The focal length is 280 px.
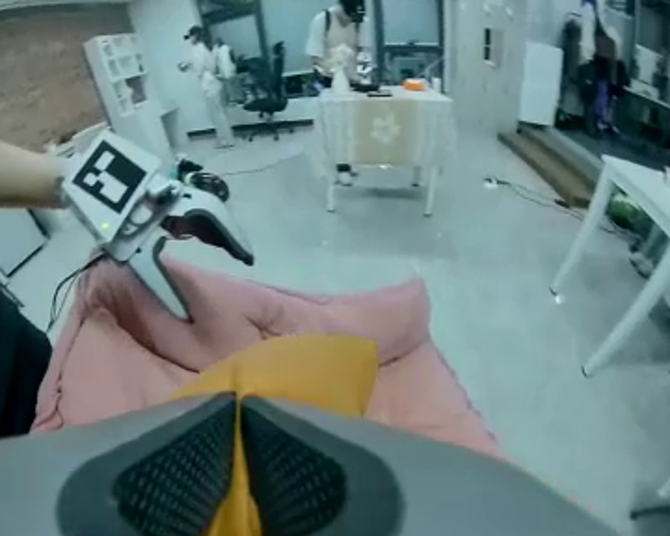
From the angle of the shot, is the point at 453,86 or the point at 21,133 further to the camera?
the point at 453,86

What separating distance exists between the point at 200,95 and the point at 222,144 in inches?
36.84

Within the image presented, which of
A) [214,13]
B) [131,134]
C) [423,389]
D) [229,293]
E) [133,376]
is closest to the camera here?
[133,376]

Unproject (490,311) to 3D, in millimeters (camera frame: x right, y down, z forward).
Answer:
(780, 213, 1407)

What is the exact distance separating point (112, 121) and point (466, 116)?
428.7 cm

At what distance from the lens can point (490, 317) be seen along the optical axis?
138.2cm

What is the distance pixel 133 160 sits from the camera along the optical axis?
0.192 m

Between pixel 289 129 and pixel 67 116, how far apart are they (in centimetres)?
276.5

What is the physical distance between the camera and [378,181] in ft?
7.773

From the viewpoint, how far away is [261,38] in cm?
310.4

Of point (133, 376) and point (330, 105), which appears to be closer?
point (133, 376)

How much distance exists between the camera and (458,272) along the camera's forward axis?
63.18 inches

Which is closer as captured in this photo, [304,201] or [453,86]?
[304,201]

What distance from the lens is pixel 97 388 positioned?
21.3 centimetres

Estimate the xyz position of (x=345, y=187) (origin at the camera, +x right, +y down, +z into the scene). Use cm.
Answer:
(10.0, -66.2, 231.1)

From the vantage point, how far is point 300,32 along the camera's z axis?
3.106 meters

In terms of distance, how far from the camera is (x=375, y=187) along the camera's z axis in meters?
2.303

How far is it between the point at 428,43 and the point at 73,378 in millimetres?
4594

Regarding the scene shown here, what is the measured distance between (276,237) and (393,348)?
4.327 ft

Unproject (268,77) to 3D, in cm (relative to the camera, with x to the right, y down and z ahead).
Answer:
(-71.4, -248.8, 315.3)

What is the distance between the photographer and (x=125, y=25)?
225.3 centimetres

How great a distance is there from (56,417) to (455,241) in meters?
1.958

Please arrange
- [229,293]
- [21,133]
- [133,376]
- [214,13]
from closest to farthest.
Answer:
[133,376] → [229,293] → [21,133] → [214,13]
